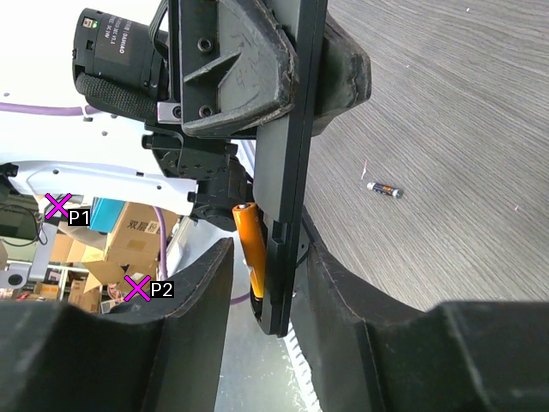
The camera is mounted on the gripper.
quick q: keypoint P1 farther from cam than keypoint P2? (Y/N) N
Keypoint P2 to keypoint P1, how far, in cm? 276.9
